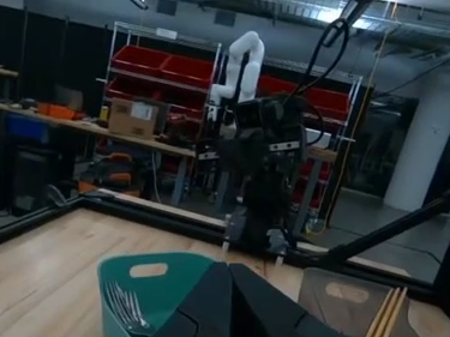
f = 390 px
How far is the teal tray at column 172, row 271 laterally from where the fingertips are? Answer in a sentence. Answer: My estimate is 4.2 centimetres left.
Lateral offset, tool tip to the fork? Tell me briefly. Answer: Something like 9.0 centimetres left.
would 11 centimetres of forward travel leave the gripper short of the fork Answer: Yes
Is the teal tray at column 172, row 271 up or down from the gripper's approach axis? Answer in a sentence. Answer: The gripper should go down.
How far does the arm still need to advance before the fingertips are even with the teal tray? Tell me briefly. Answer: Around 33.2 centimetres forward.
